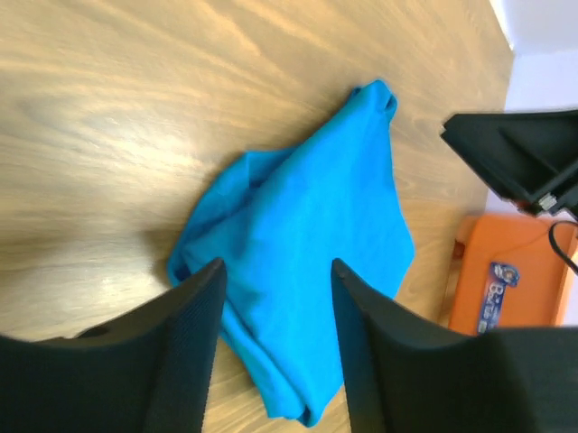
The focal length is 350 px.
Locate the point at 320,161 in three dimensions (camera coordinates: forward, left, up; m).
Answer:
(0.229, -0.019, 0.039)

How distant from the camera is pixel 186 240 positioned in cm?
19.7

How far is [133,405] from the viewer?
0.212 feet

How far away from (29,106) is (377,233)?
0.28 metres

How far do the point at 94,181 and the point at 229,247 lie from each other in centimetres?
7.2

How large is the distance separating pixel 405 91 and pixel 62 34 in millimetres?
325

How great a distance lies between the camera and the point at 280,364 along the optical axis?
0.744ft

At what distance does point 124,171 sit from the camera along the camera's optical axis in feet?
0.56

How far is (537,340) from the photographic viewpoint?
0.105ft

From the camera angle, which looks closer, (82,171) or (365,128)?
(82,171)

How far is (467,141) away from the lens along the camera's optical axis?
0.830 feet

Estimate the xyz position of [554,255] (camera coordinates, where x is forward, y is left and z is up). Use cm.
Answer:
(51.0, -38.5, -5.1)

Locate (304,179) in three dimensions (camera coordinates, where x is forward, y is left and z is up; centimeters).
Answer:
(21.7, -0.8, 2.6)

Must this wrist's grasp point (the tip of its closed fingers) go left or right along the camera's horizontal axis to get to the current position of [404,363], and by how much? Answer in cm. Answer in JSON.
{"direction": "right", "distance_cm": 2.3}

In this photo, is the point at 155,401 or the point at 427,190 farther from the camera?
the point at 427,190

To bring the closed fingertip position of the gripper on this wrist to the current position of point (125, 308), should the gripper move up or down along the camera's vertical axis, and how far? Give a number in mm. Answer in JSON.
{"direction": "down", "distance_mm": 26}

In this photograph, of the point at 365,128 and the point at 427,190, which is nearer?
the point at 365,128

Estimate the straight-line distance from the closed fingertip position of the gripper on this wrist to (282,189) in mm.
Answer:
68

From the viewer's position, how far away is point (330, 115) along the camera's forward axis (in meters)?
0.29

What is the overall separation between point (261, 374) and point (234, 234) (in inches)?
3.82

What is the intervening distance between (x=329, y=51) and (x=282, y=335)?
0.691ft

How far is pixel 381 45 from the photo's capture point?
326 millimetres

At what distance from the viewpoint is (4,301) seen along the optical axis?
14.2 cm

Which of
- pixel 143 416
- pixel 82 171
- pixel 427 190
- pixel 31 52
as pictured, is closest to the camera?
pixel 143 416

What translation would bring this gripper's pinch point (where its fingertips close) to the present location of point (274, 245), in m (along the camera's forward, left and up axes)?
(0.050, 0.003, 0.005)

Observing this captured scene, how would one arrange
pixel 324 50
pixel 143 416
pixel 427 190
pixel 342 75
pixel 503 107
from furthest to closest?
1. pixel 503 107
2. pixel 427 190
3. pixel 342 75
4. pixel 324 50
5. pixel 143 416

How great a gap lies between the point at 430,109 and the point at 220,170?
1.078 feet
